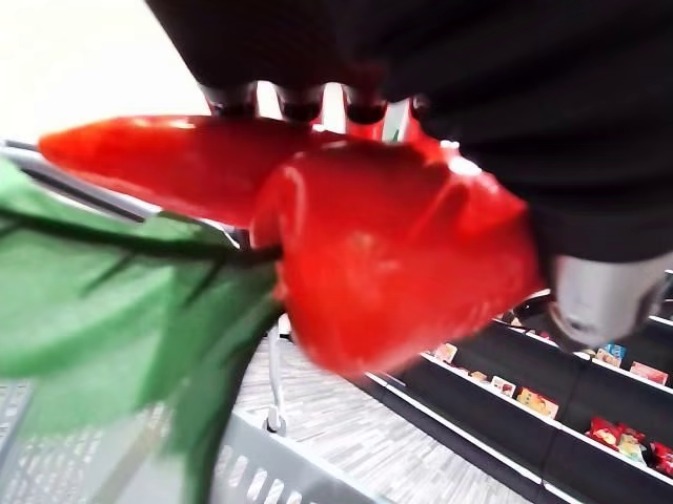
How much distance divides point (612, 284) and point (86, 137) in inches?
5.80

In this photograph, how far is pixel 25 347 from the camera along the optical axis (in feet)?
0.325

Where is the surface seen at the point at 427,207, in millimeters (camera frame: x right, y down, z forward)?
(21, -14, 82)

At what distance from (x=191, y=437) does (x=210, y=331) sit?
0.159ft

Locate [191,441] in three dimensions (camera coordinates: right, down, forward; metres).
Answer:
(-0.057, 0.067, 0.118)

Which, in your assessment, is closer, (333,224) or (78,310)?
(333,224)

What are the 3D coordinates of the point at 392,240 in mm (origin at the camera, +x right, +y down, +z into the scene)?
(12, -5, 79)

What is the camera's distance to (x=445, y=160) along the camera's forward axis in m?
0.090

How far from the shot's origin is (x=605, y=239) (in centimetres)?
6.6

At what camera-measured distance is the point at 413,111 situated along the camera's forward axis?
0.073 metres

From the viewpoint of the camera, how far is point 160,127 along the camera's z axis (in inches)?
3.76

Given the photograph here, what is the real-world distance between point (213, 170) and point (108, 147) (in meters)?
0.032

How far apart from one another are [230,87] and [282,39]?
0.024 meters

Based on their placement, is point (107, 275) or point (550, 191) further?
point (107, 275)

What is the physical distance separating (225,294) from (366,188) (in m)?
0.050

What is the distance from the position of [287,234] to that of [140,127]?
5.8 centimetres

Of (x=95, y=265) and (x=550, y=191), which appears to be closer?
(x=550, y=191)

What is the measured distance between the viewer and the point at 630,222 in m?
0.060

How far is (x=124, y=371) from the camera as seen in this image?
0.101 metres

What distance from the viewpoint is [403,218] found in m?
0.081

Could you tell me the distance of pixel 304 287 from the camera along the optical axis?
0.271 ft
